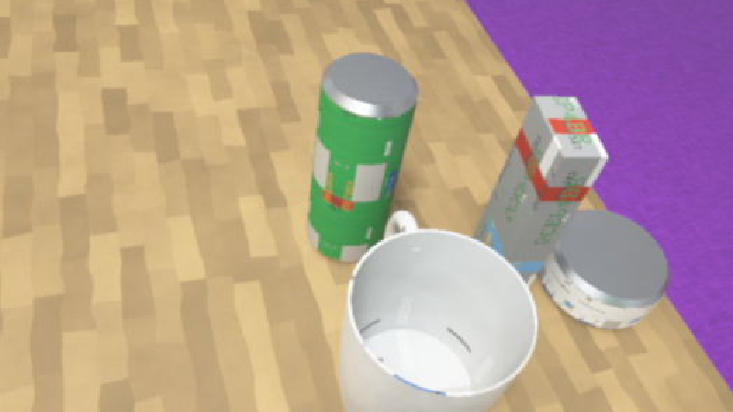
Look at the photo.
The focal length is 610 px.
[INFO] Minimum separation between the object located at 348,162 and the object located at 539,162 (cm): 6.0
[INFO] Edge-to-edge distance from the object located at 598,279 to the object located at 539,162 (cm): 2.3
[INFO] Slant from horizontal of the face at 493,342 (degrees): 86
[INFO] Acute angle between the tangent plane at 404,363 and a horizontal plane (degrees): 0
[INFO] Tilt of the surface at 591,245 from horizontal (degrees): 0
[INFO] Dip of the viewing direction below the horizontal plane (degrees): 48
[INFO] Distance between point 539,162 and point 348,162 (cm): 10.4
